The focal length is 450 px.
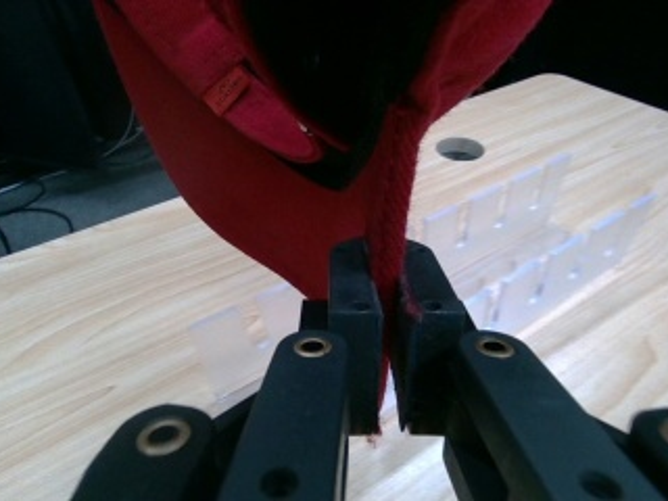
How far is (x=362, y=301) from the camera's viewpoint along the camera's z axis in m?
0.082

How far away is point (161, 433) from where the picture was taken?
0.059 m

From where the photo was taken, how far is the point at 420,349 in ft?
0.262

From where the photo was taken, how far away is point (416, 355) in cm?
8.1

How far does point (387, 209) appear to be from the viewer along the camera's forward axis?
3.42 inches

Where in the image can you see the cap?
[234, 178]

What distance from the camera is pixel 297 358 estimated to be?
7.0 cm

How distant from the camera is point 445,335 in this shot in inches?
3.10

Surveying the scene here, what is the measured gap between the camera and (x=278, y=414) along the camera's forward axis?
5.8 cm
